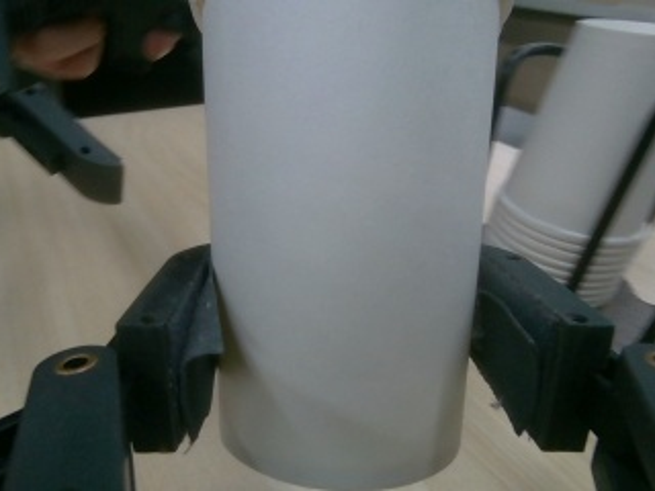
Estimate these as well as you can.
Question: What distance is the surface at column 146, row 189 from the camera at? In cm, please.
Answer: 34.0 centimeters

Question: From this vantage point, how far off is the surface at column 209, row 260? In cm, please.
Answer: 8.3 centimeters

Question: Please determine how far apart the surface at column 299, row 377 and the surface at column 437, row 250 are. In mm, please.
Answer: 30 millimeters

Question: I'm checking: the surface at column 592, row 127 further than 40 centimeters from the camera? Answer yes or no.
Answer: No

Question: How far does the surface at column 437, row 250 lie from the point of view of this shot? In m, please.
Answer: 0.072 meters

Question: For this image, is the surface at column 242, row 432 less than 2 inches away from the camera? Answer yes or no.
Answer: No

